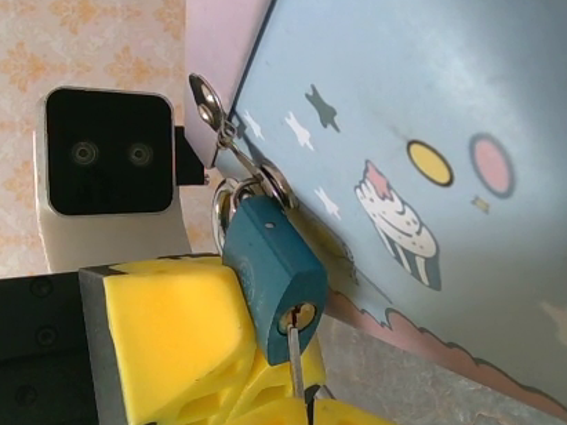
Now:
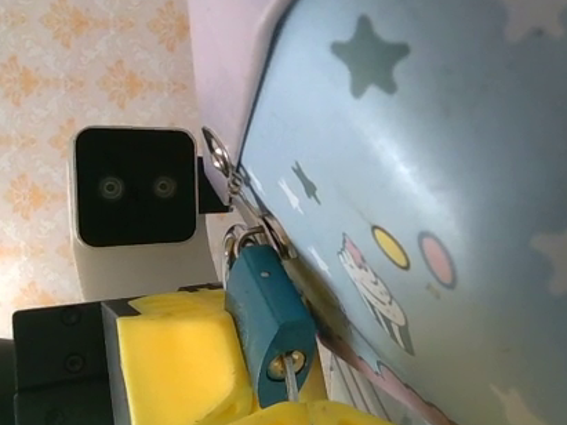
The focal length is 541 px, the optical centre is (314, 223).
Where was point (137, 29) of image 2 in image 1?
[142, 21]
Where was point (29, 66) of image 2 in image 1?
[34, 54]
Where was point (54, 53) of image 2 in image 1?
[60, 42]
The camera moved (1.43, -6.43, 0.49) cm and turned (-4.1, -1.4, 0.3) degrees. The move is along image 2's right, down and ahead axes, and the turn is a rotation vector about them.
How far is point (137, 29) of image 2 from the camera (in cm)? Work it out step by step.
In image 1: (142, 21)
Lens distortion: small
With the camera's turn undone = (142, 21) rotated by (4.1, 1.4, -0.3) degrees = (150, -22)
Disparity in y = -22 - 29 = -51 px
Pixels from centre = -22 - 223 = -245 px
Depth = (focal length · move down - pixels from centre · move ahead) / disparity = (541 · (-6.43) - (-245) · 0.49) / (-51) = (-3478.63 - (-120.05)) / (-51) = -3358.58 / (-51) = 65.9 cm
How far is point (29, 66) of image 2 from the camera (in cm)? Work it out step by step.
In image 1: (34, 54)
Lens distortion: small
With the camera's turn undone = (34, 54) rotated by (4.1, 1.4, -0.3) degrees = (43, 14)
Disparity in y = 14 - 66 = -52 px
Pixels from centre = 14 - 223 = -209 px
Depth = (focal length · move down - pixels from centre · move ahead) / disparity = (541 · (-6.43) - (-209) · 0.49) / (-52) = (-3478.63 - (-102.41)) / (-52) = -3376.22 / (-52) = 64.9 cm
